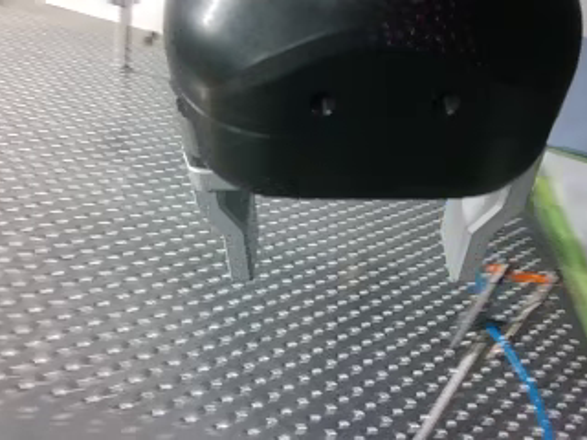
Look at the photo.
(1) I need to know if point (575, 343) is closer than 8 inches to the camera.
Solution: no
(2) I need to know if point (397, 374) is closer than 8 inches to the camera.
Solution: no
(3) I need to know if point (74, 50) is closer than 14 inches to the camera.
Solution: no
(4) I need to know if point (90, 160) is closer than 39 inches to the camera.
Solution: yes
(5) I need to know if point (345, 242) is closer than 50 inches to the camera.
Solution: yes
(6) I need to know if point (140, 316) is closer than 34 inches to the camera.
Solution: yes
(7) Can you tell how far point (408, 380) is from the camera? Answer in inches.
Solution: 16.5 inches
